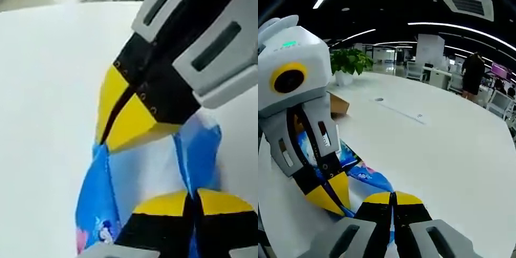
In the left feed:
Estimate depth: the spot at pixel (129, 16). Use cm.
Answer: 35.8 centimeters.
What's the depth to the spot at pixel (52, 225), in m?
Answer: 0.184 meters.
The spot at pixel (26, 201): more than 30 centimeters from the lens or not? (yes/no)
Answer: No.
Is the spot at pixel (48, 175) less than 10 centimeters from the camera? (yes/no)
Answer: No.
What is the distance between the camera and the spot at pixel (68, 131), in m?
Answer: 0.238 meters.
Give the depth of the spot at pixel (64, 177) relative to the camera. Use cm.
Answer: 20.9 centimeters.
